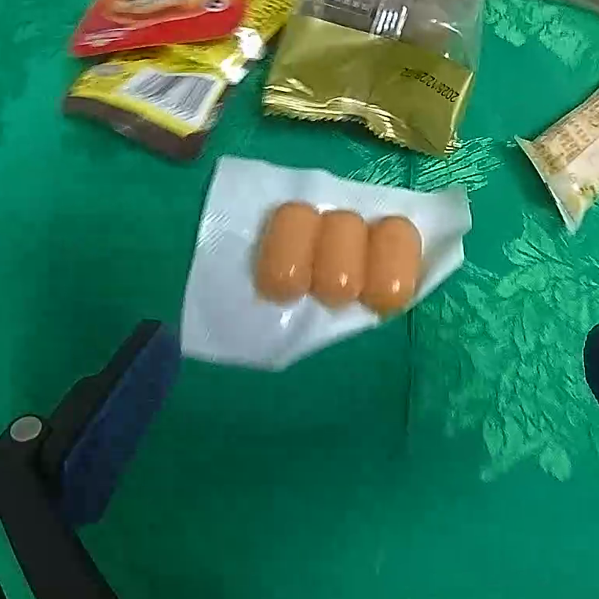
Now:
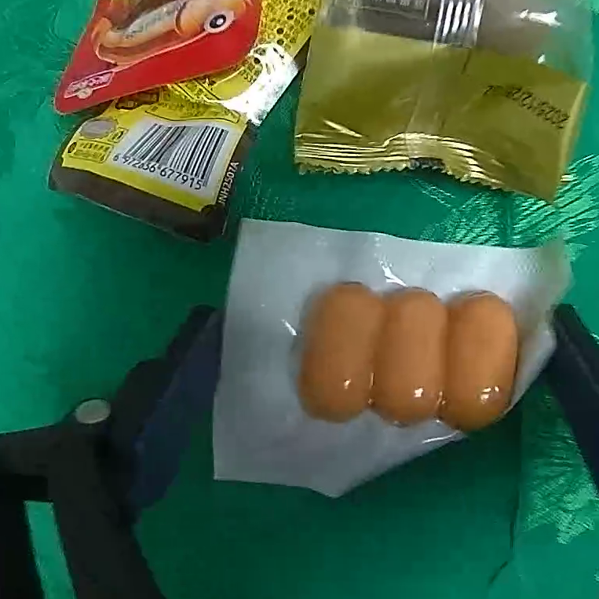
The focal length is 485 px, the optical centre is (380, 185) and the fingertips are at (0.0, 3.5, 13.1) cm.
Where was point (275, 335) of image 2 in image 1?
[238, 237]
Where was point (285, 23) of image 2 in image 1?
[263, 15]
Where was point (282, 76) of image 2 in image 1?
[255, 53]
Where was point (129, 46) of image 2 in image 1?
[138, 13]
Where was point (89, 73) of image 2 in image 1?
[102, 29]
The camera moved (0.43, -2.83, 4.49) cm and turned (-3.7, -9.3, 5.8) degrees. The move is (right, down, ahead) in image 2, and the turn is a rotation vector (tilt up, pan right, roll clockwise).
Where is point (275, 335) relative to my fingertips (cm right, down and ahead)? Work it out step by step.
Same point in image 1: (238, 237)
Lens distortion: small
Without the rotation = (238, 237) rotated by (3.7, 9.3, -5.8) degrees = (325, 214)
Parallax in y = 214 - 335 = -121 px
Pixels from centre = 214 - 185 = 29 px
Depth = (focal length * move down - pixels from centre * move ahead) / parallax = (485 * (-2.83) - 29 * 4.49) / (-121) = (-1372.55 - 130.21) / (-121) = -1502.76 / (-121) = 12.4 cm
Right of the camera ≈ -2.8 cm
Down from the camera ≈ 4.0 cm
From the fingertips = (right, down, depth) - fingertips = (-2.8, 4.0, 12.4) - (0.0, 3.5, 13.1) = (-2.8, 0.5, -0.7) cm
If I closed now, would that point be between the fingertips? maybe
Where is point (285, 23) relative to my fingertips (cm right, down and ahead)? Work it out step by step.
Same point in image 1: (263, 15)
Lens distortion: too large to triangulate
Depth by eye ≈ 14.2 cm
Right of the camera ≈ -2.9 cm
Down from the camera ≈ -5.0 cm
From the fingertips = (right, down, depth) - fingertips = (-2.9, -5.0, 14.2) - (0.0, 3.5, 13.1) = (-2.9, -8.5, 1.1) cm
If I closed now, would that point be between the fingertips? no
